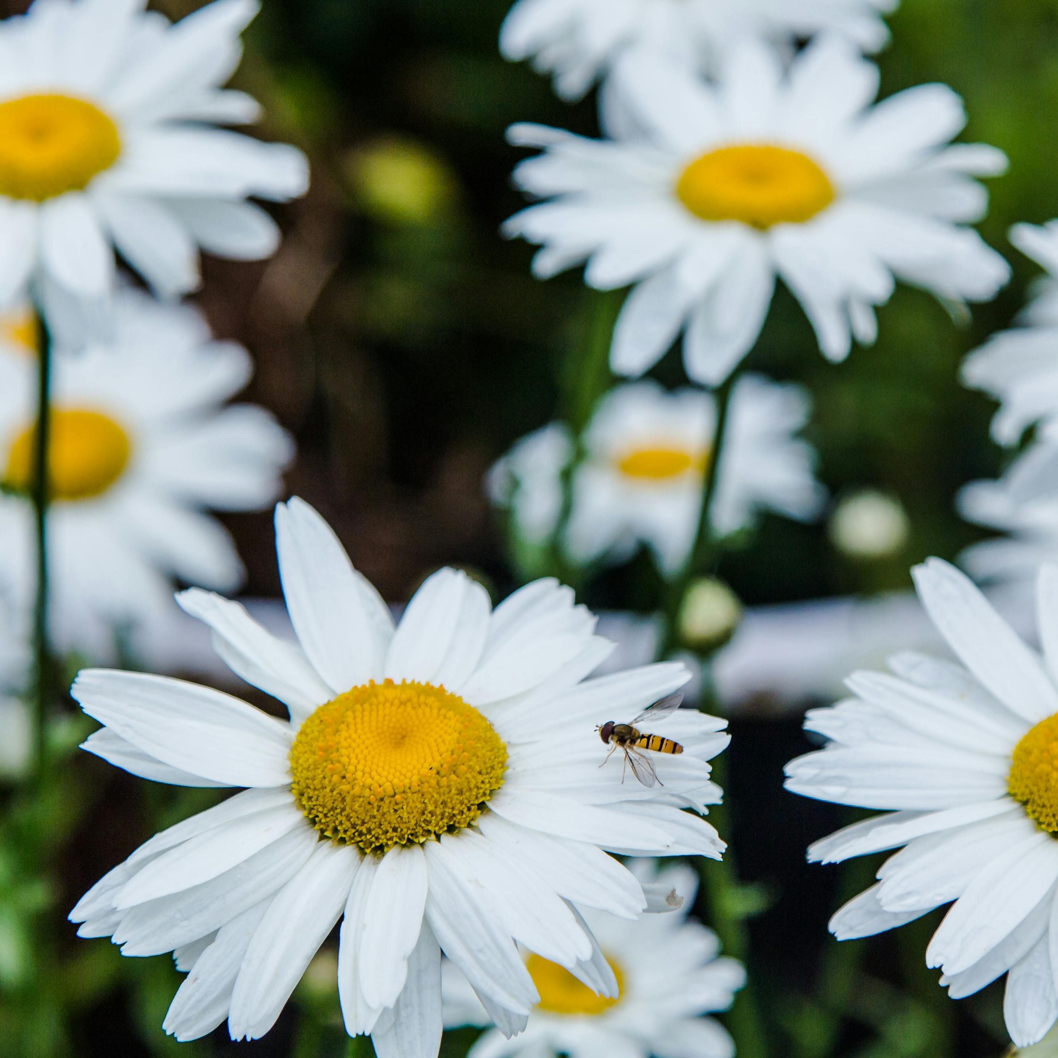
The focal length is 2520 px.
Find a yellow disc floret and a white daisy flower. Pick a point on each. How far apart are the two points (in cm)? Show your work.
Yellow disc floret: at (395, 766), depth ~ 26.3 cm
White daisy flower: at (389, 801), depth ~ 26.2 cm
Offset across the image ~ 0.4 cm
Depth offset = 26.3 - 26.2 = 0.1 cm
Straight-line distance = sqrt(offset across the image**2 + depth offset**2) = sqrt(0.4**2 + 0.1**2) = 0.4 cm
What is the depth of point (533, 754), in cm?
27.1
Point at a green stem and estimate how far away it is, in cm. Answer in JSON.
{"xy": [41, 556], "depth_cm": 33.0}
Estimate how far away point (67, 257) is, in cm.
32.8
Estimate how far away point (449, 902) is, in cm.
26.0
